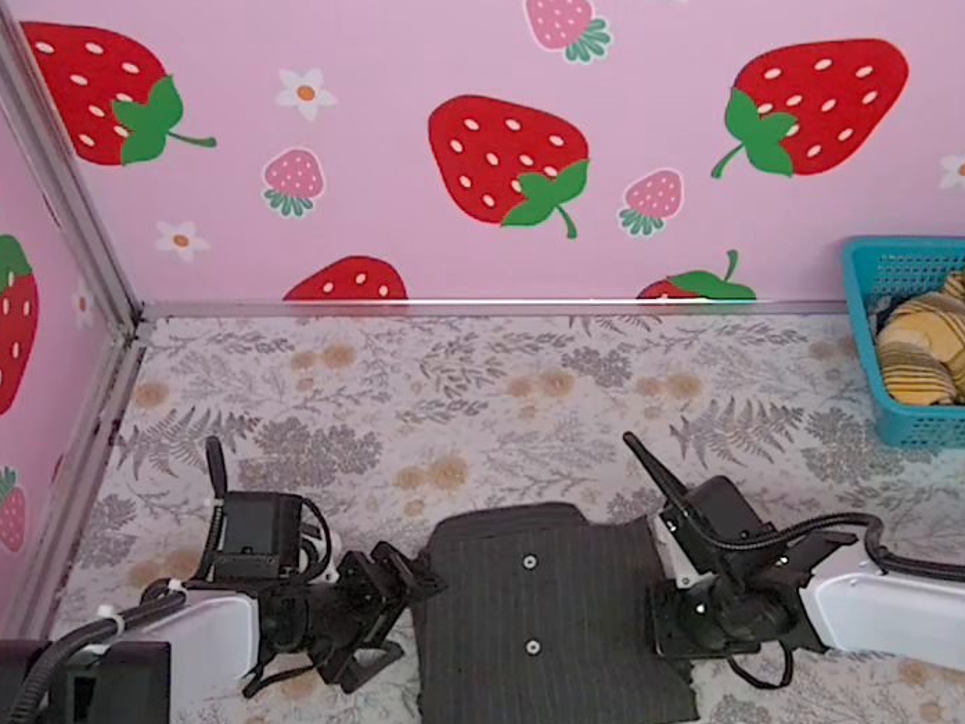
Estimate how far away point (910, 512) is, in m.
1.051
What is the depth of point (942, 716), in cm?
91.3
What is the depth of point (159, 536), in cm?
103.5
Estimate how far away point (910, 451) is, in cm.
110.3
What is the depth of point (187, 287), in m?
1.238
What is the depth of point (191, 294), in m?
1.242
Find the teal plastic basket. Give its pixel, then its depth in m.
(881, 270), 1.179 m
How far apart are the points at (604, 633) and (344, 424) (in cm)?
38.6
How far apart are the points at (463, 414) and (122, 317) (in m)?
0.460
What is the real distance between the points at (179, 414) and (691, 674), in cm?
63.2
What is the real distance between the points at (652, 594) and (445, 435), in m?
0.356
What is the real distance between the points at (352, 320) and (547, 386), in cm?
25.8
